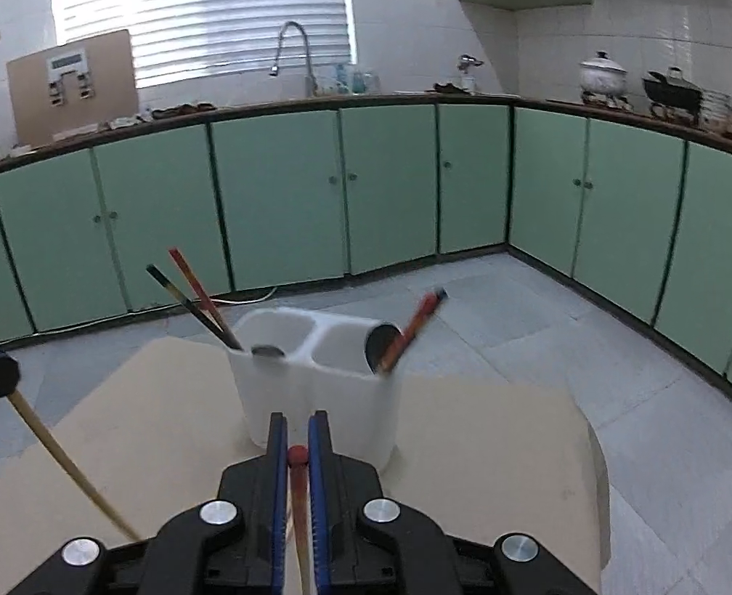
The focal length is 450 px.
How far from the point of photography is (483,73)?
2333 millimetres

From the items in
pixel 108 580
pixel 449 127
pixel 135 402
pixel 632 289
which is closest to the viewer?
pixel 108 580

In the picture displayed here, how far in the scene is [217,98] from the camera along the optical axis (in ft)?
6.11

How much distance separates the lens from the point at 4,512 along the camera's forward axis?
28.7 centimetres

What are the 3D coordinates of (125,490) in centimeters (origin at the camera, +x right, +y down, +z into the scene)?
(-21.8, 18.1, 34.2)

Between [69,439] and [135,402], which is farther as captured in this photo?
[135,402]

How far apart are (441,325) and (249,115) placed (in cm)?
101.0

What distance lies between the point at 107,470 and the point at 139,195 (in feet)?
4.30

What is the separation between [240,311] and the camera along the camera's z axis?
1666mm

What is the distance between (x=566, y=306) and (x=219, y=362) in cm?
152.6

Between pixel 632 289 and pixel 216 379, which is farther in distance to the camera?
pixel 632 289

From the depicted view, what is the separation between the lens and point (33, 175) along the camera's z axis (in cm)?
121.6

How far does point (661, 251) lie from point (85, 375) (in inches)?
80.98

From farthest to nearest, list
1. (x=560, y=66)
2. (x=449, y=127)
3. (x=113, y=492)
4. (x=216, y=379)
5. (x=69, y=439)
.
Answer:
(x=560, y=66) > (x=449, y=127) > (x=216, y=379) > (x=69, y=439) > (x=113, y=492)

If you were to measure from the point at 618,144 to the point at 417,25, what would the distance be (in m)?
1.30

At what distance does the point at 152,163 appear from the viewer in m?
1.39

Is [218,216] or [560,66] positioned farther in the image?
[560,66]

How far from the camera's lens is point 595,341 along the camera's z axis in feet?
4.79

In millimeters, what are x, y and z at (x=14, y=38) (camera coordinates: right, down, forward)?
(-1529, -1228, 1291)

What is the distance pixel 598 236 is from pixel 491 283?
511mm

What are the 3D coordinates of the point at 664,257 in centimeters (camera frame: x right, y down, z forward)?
(106.2, -14.5, 130.9)

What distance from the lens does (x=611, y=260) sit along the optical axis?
5.130ft

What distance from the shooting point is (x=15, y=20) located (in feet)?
4.12
